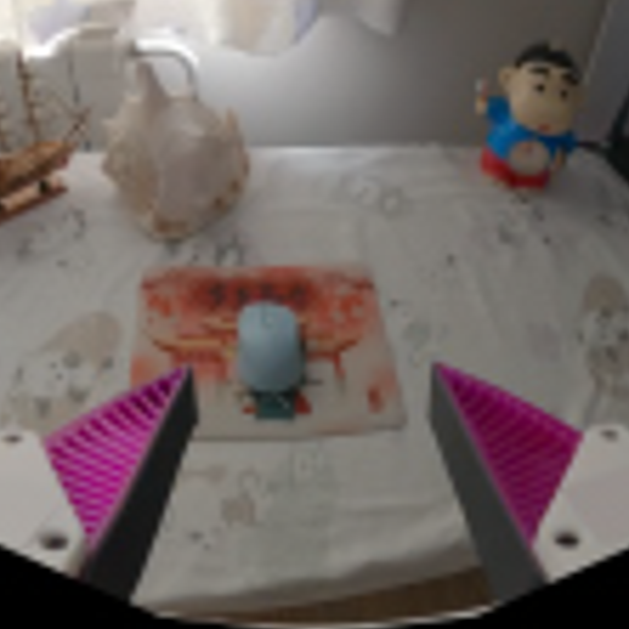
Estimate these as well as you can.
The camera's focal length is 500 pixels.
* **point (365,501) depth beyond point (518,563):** 0.348 meters.
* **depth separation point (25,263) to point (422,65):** 0.310 meters.
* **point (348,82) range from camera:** 0.855 meters.
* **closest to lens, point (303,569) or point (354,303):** Point (303,569).
